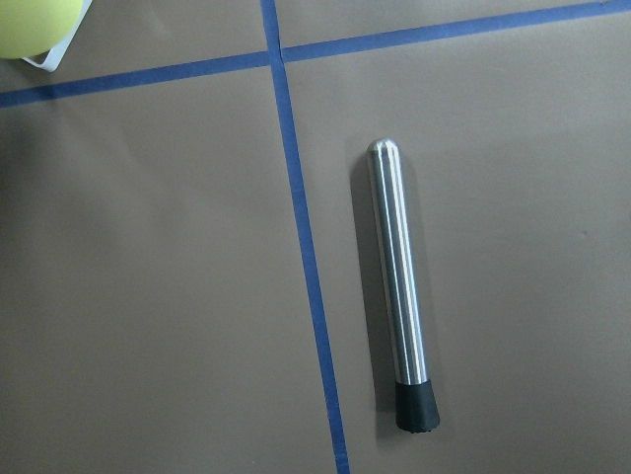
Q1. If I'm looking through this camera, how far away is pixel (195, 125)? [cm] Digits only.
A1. 32.1

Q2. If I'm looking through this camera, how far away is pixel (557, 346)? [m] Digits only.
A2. 0.351

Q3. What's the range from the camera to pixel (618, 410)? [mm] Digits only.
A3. 359

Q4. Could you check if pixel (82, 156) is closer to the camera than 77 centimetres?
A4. Yes

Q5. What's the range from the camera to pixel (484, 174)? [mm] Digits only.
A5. 334

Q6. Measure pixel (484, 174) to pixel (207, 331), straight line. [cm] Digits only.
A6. 23.3

